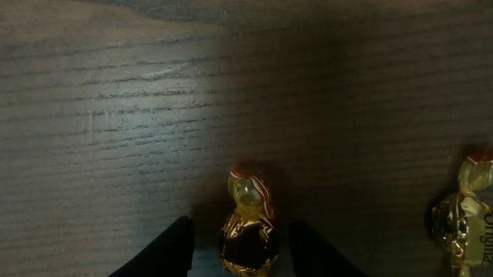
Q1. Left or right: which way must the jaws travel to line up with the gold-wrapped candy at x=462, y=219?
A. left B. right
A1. B

